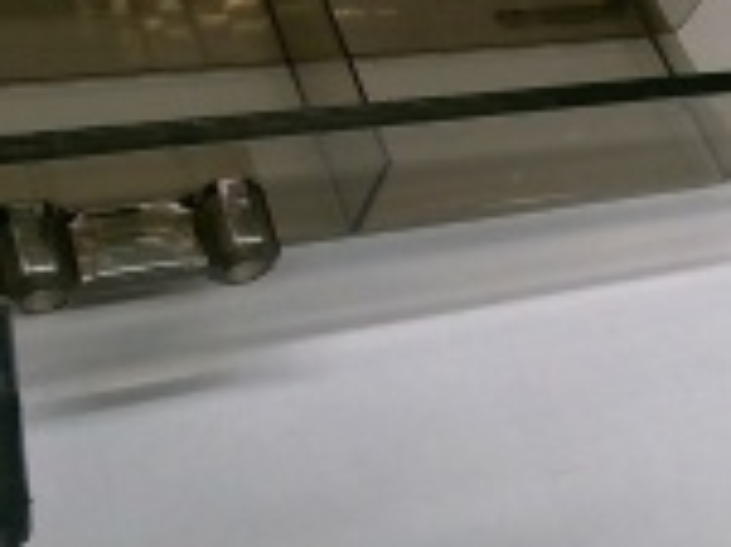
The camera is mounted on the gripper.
The camera depth at point 128,496 is one hundred thirty millimetres.
The distance from the camera to point 375,50 is one hundred seventy-nine millimetres.
In this image, the depth of point 157,384 is roughly one hundred thirty-eight millimetres.
From the viewpoint of this photo, point 84,229 is one hundred twenty-six millimetres away.
